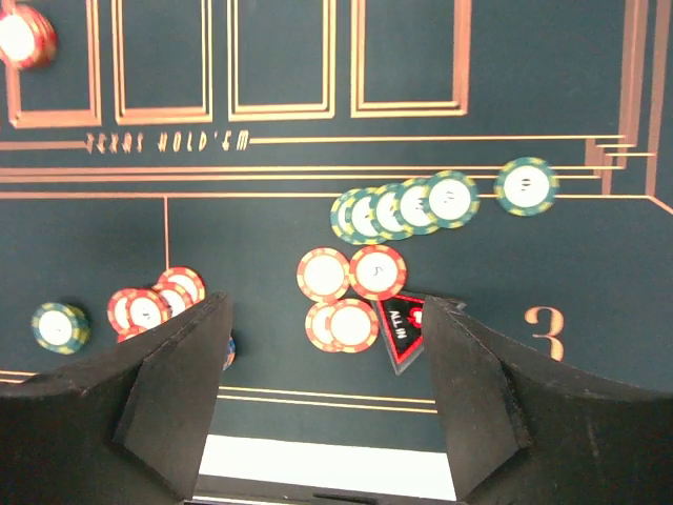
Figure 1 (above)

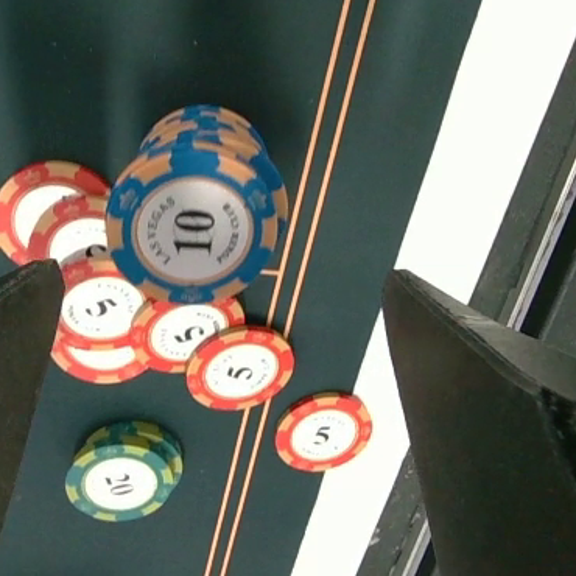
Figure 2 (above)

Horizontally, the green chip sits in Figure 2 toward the left.
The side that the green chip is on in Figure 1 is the right.
